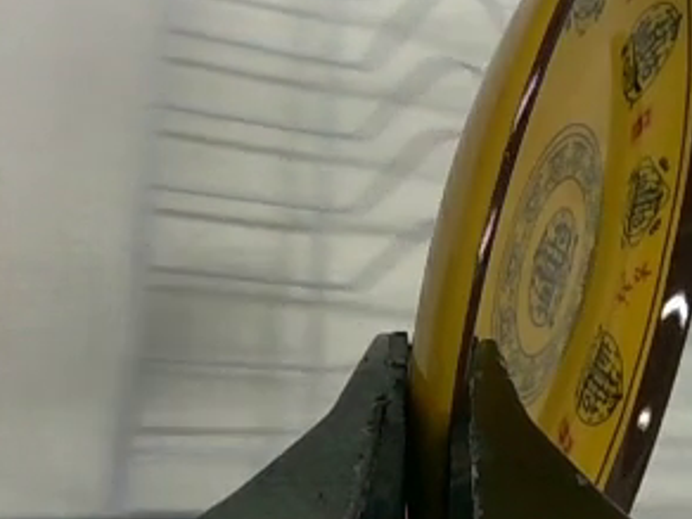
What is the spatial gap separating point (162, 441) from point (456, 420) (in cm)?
24.9

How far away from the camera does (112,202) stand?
13.86 inches

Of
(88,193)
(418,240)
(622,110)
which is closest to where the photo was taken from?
(622,110)

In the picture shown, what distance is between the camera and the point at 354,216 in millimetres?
383

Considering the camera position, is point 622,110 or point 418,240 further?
point 418,240

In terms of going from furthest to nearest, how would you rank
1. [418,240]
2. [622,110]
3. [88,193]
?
1. [418,240]
2. [88,193]
3. [622,110]

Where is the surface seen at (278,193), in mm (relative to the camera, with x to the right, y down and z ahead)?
(-25, -26, 374)

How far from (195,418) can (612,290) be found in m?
0.18

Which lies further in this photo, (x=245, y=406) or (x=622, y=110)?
(x=245, y=406)

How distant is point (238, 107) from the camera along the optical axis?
374 mm

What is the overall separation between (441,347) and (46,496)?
0.25 m

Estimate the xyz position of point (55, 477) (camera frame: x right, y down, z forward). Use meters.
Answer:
(-0.096, 0.074, 0.329)

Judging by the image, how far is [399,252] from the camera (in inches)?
15.20

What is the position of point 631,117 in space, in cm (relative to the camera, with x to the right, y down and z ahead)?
(6.4, -3.2, 20.2)

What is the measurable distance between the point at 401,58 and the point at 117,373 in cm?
17.6

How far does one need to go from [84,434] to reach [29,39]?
0.14 meters

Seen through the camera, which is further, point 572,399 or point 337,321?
point 337,321

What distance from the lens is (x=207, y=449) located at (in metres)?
0.35

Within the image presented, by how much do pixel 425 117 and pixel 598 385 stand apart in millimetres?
208

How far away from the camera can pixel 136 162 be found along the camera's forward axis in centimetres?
35.8

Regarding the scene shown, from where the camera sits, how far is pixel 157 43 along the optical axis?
14.50 inches

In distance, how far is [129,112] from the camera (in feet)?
1.18

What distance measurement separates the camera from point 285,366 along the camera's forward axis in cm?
36.2
